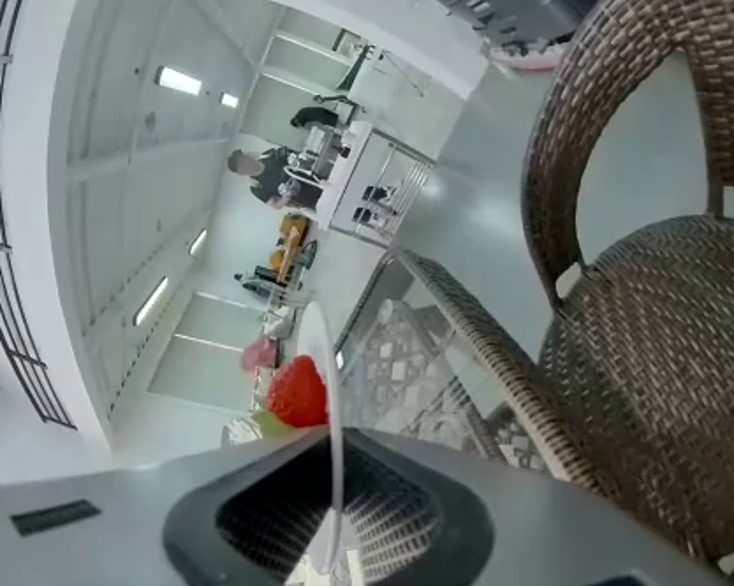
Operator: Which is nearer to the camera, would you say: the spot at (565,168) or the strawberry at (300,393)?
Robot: Should be the strawberry at (300,393).
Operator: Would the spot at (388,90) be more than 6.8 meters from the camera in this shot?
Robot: no
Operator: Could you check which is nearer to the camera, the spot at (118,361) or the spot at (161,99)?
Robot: The spot at (161,99) is closer.
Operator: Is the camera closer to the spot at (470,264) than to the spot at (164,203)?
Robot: yes
